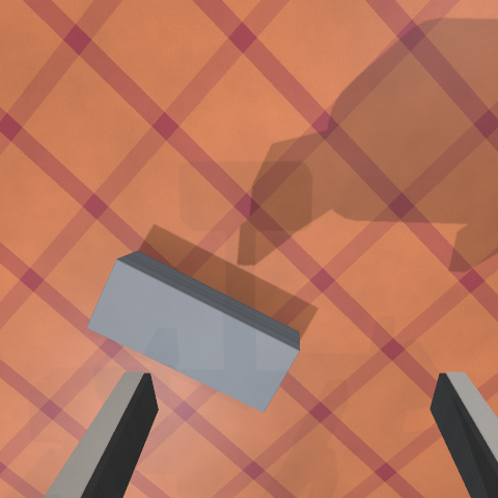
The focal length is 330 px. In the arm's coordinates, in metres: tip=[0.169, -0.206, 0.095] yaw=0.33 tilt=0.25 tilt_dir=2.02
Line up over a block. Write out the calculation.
Block: pixel (195, 329)
Spot straight below the gripper: (295, 321)
Offset right in the image ≈ -0.050 m
Offset up in the image ≈ 0.005 m, after correcting for the viewing angle (in raw pixels, the point is below the landing spot)
Image right, in the arm's axes = (cos(yaw), sin(yaw)) = (cos(0.33), sin(0.33)) = (0.946, 0.324)
Image up, in the arm's axes = (-sin(yaw), cos(yaw)) = (-0.324, 0.946)
Move = offset right × image right + offset up × image up = -0.050 × (0.946, 0.324) + 0.005 × (-0.324, 0.946) = (-0.049, -0.011) m
Goal = tip + move = (0.169, -0.206) + (-0.049, -0.011) = (0.120, -0.217) m
Length of the move = √((-0.049)² + (-0.011)²) = 0.050 m
Lined up before the move (within 0.02 m)? 0.050 ≥ 0.02, so no
